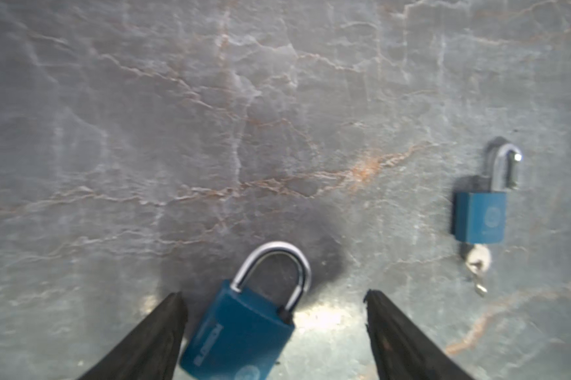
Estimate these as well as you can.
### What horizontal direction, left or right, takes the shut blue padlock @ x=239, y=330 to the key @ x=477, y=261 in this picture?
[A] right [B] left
A

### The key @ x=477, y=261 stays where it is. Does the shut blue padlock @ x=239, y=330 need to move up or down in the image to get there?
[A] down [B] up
B

